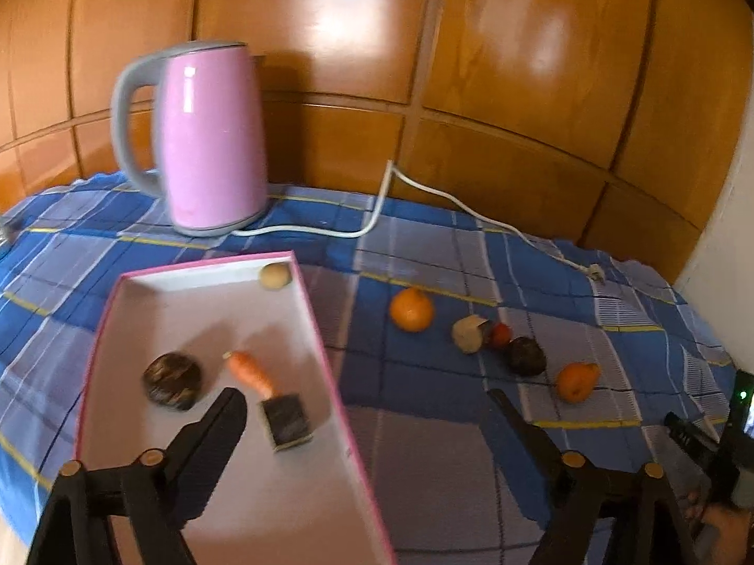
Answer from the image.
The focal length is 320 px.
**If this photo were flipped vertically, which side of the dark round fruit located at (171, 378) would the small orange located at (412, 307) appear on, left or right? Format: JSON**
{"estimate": "right"}

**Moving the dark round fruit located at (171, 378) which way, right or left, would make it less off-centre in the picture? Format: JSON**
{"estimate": "right"}

